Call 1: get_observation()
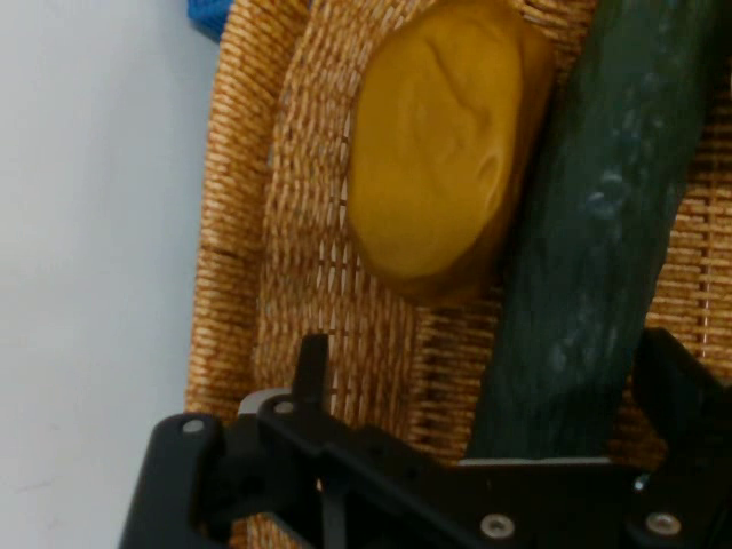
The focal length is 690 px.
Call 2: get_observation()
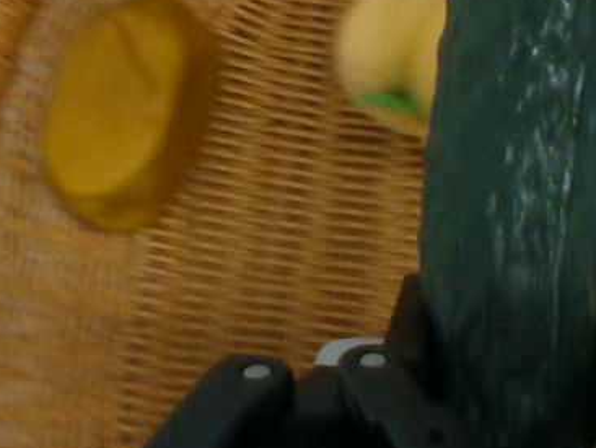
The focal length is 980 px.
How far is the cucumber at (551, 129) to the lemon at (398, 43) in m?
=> The estimated distance from the lemon at (398, 43) to the cucumber at (551, 129) is 0.158 m.
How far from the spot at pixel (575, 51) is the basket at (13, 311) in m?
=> A straight line from the basket at (13, 311) to the spot at pixel (575, 51) would be 0.281 m long.
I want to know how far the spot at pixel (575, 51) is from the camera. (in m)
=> In this image, the depth of the spot at pixel (575, 51) is roughly 0.152 m.
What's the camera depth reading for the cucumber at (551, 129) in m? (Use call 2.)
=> From the lens, the cucumber at (551, 129) is about 0.153 m away.
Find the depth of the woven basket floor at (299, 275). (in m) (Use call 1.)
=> The depth of the woven basket floor at (299, 275) is 0.223 m.
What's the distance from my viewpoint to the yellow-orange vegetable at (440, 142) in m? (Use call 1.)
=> Looking through the camera, the yellow-orange vegetable at (440, 142) is about 0.186 m away.
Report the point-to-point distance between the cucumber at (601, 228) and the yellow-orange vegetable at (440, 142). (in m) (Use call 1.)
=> In the real scene, the cucumber at (601, 228) and the yellow-orange vegetable at (440, 142) are separated by 0.047 m, point to point.
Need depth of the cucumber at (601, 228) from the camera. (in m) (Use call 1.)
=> The cucumber at (601, 228) lies at roughly 0.175 m from the camera.
